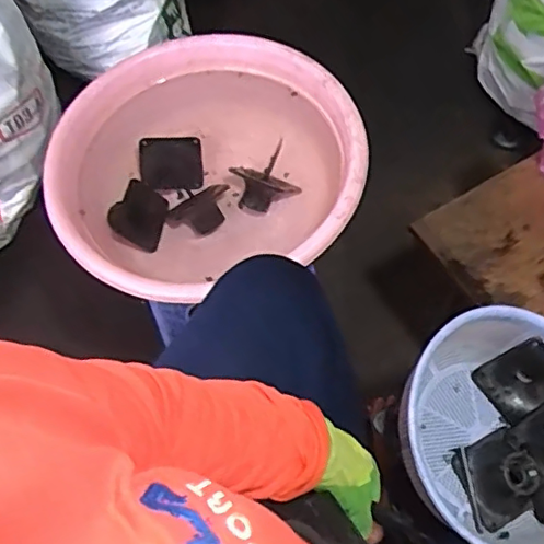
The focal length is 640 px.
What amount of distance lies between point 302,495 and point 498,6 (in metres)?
1.213

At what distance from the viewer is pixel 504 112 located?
4.948ft

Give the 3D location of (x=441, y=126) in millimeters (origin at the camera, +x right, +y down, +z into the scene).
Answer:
(434, -371, 1612)

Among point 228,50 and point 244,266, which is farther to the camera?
point 228,50

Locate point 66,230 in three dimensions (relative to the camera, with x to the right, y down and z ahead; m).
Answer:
(-0.270, -0.055, 0.876)

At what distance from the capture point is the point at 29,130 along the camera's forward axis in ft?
4.767

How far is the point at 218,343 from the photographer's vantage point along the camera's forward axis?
2.316ft

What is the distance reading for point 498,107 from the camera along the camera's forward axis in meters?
1.504

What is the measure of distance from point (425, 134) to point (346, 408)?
3.469ft

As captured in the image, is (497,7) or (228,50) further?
(497,7)

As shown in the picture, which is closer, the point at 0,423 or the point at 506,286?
the point at 0,423

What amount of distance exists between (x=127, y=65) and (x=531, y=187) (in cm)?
64.3

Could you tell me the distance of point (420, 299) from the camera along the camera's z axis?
1.246 metres

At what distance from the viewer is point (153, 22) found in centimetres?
156.4

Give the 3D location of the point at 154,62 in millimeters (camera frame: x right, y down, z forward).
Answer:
(-176, -319, 1005)

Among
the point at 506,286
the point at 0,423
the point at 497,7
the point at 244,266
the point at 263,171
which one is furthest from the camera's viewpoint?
the point at 497,7

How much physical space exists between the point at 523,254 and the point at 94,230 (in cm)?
62.2

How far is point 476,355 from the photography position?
0.751 meters

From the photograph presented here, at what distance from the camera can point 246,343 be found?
0.712m

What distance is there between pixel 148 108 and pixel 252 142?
169mm

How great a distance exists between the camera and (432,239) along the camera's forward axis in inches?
36.49

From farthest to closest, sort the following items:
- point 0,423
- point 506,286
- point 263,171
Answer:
point 263,171, point 506,286, point 0,423

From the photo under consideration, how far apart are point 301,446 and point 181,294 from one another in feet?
1.067
